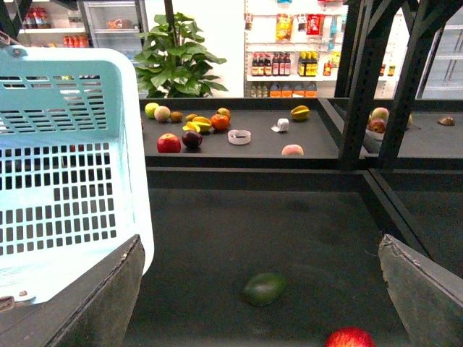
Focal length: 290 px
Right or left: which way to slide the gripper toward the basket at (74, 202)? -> Confirmed: left.
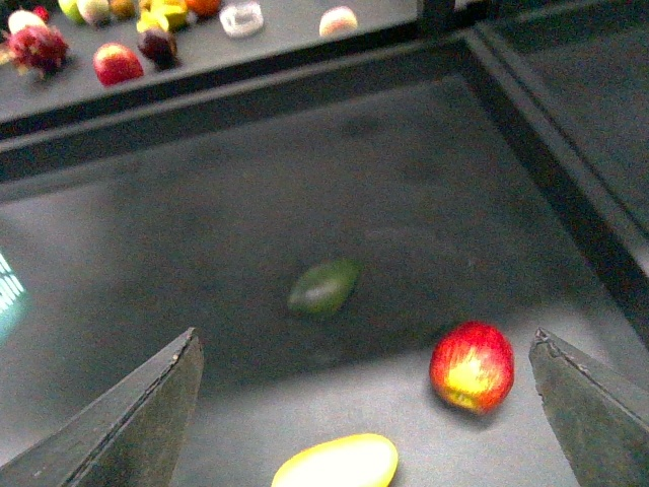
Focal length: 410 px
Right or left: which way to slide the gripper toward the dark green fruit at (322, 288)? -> Confirmed: left.
